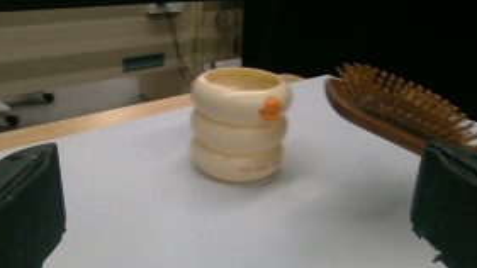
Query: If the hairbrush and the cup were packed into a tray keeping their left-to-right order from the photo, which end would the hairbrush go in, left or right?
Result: right
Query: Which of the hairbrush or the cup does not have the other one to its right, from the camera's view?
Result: the hairbrush
